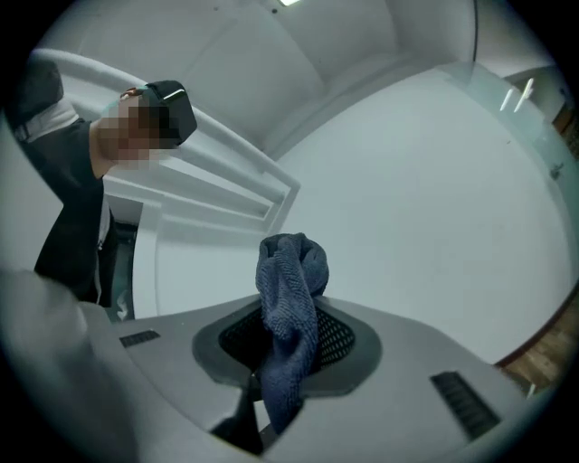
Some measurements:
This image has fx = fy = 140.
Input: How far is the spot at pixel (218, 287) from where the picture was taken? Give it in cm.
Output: The depth is 79.4 cm.
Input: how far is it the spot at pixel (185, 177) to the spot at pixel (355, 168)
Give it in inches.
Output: Looks like 48.4 in.
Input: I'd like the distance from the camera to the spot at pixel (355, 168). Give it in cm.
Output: About 90.9 cm.
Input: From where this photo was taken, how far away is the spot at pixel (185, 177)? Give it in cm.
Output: It's roughly 80.0 cm from the lens.
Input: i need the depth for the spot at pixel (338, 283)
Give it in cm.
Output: I'd estimate 83.5 cm.
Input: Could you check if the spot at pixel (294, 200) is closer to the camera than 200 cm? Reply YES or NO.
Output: YES
